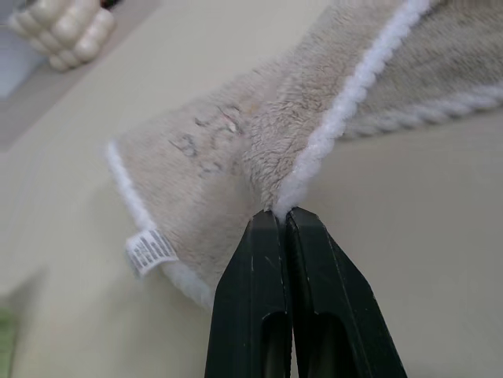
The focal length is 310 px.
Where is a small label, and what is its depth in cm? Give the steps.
Pixel: (149, 248)
Endpoints: (129, 260), (168, 241)
Size in pixels = sqrt((168 - 129)**2 + (260 - 241)**2) = 43 px
Actual size ~ 1.9 cm
Depth = focal length * actual size / size in pixels = 310 * 1.9 / 43 = 13.7 cm
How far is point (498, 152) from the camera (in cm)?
11.9
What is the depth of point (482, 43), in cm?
13.9
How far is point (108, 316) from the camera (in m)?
0.16
